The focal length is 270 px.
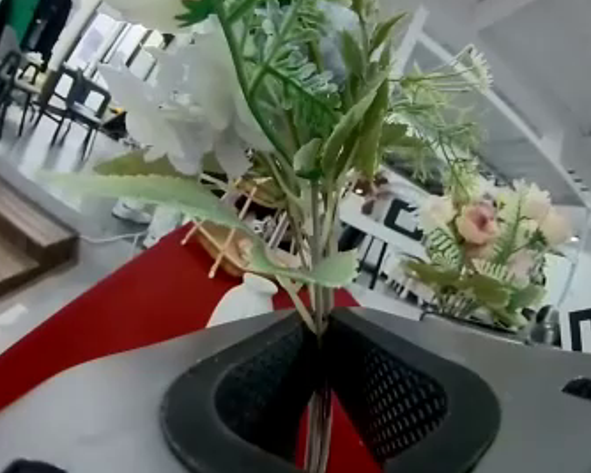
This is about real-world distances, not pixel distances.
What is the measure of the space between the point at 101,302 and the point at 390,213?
1.15 metres

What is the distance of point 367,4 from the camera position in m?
0.08

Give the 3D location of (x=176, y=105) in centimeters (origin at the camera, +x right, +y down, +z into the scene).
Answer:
(-5.0, -5.1, 9.5)

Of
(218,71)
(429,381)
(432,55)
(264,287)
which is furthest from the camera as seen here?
(432,55)

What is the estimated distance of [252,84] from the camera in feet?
0.30

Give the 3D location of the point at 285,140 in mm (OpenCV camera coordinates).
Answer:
(-4, -38, 101)

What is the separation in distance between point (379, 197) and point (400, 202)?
10.8 centimetres

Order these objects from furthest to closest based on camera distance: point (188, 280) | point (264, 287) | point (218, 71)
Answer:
point (188, 280)
point (264, 287)
point (218, 71)

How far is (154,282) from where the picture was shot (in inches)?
16.15

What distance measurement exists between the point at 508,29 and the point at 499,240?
2267mm

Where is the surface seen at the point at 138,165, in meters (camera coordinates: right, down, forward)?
(-0.069, -0.028, 0.106)

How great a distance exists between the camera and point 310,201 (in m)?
0.11

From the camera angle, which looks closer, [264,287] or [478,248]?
[478,248]

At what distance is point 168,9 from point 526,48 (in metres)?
2.55

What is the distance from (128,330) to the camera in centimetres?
28.5

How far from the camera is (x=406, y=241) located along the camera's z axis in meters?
1.14

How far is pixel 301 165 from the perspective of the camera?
3.95 inches

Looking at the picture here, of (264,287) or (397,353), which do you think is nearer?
(397,353)

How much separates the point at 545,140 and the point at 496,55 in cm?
106.1

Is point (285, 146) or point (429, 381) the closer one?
point (429, 381)

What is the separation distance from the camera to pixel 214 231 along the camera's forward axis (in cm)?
72.5

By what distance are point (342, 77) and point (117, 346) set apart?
31.6 cm

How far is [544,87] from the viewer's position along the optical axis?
4.995ft
